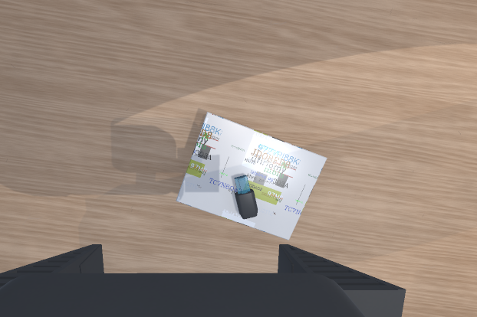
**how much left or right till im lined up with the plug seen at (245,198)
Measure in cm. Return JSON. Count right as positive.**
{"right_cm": 4.2}

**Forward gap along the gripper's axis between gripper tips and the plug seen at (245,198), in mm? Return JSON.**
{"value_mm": 111}

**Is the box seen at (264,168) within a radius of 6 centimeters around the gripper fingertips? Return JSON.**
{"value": false}

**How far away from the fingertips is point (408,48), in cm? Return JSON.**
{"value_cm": 29.2}

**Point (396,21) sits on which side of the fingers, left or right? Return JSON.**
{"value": "right"}

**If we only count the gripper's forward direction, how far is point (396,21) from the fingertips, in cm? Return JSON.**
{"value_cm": 15.0}

